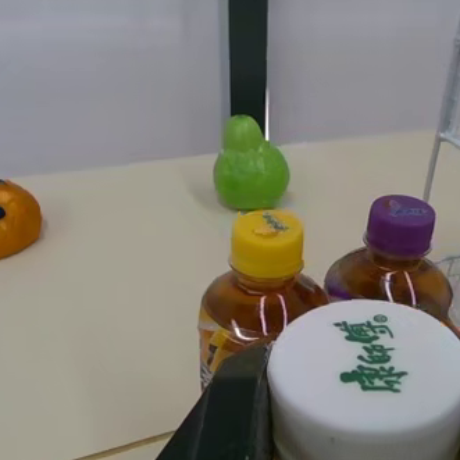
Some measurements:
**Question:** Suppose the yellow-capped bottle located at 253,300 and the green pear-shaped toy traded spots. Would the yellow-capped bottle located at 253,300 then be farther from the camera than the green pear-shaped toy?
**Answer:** yes

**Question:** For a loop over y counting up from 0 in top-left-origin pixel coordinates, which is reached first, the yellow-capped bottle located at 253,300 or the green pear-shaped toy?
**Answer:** the green pear-shaped toy

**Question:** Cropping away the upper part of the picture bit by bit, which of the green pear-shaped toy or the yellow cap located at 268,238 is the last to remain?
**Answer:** the yellow cap

